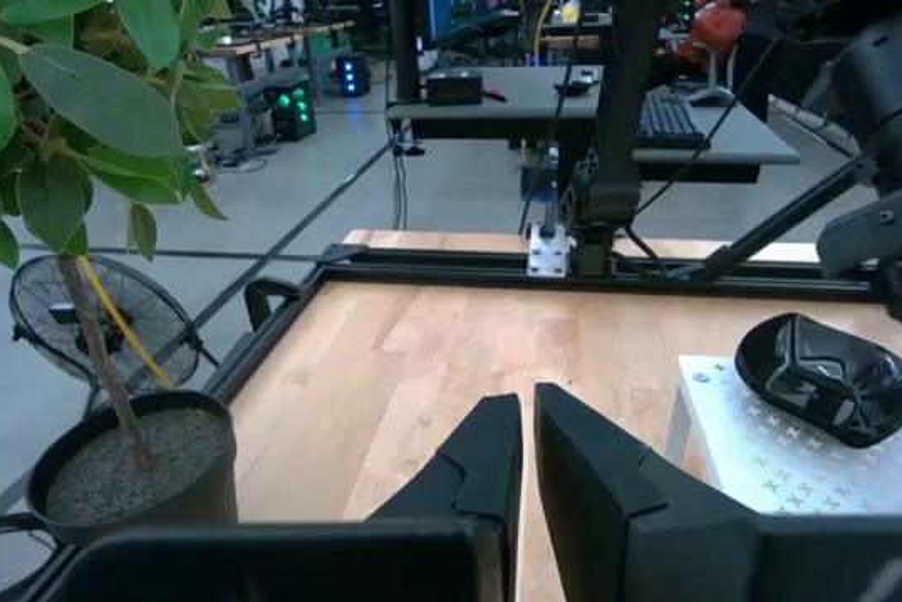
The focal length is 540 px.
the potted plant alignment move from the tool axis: 133 millimetres to the left, 61 millimetres up
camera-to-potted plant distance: 166 millimetres
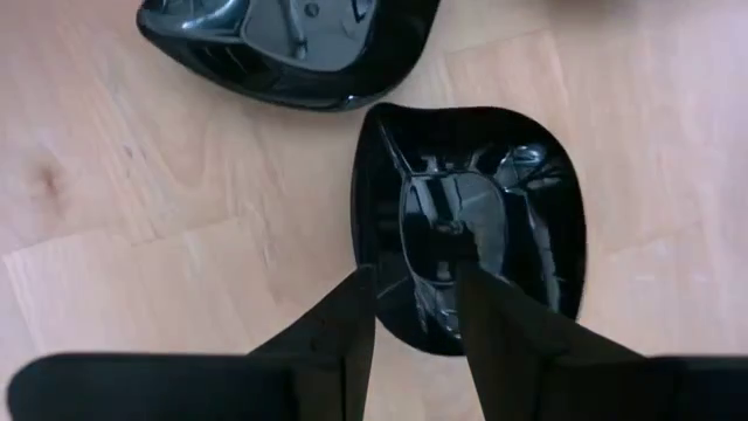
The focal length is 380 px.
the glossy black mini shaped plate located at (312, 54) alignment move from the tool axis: 32 millimetres to the left, 61 millimetres up
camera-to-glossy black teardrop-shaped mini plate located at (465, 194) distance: 128 millimetres
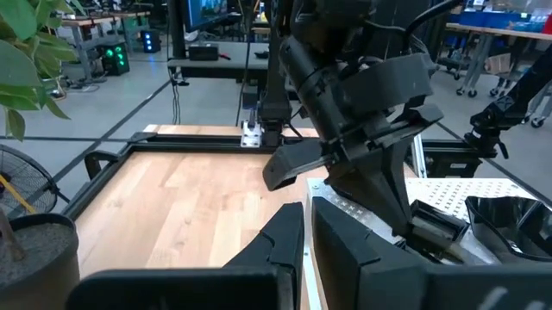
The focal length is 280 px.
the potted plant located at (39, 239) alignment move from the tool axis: 316 millimetres to the left, 163 millimetres down
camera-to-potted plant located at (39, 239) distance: 353 millimetres
